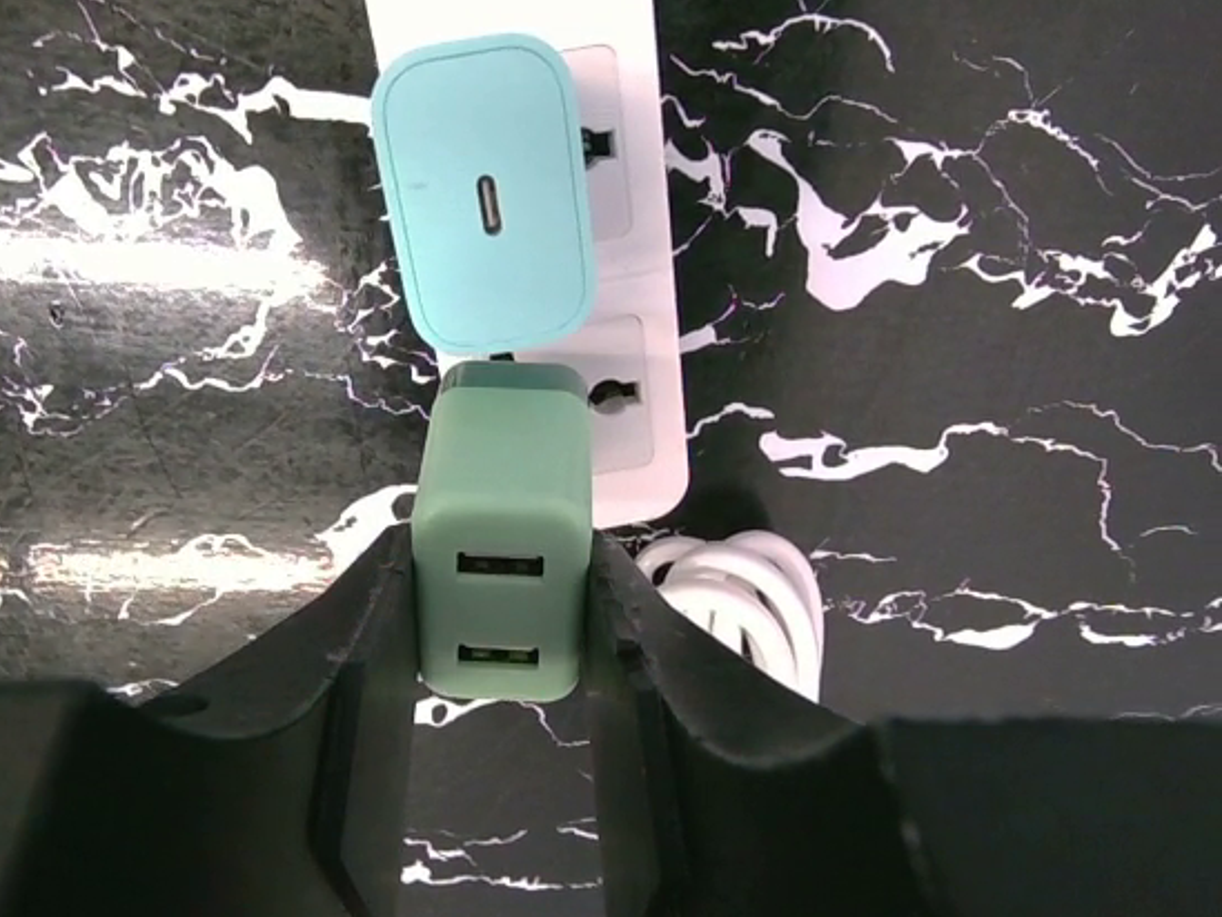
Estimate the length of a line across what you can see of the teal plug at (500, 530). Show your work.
Actual size ≈ 2.6 cm
Endpoints: (412, 530), (590, 530)
Size in the image = 590 - 412 = 178 px
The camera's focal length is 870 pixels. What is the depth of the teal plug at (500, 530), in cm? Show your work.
Depth = focal length × actual size / size in the image = 870 × 2.6 / 178 = 12.7 cm
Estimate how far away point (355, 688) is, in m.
0.089
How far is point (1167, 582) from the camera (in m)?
0.256
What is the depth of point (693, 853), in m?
0.070
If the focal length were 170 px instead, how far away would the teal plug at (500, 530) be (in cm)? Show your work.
Depth = focal length × actual size / size in the image = 170 × 2.6 / 178 = 2.5 cm
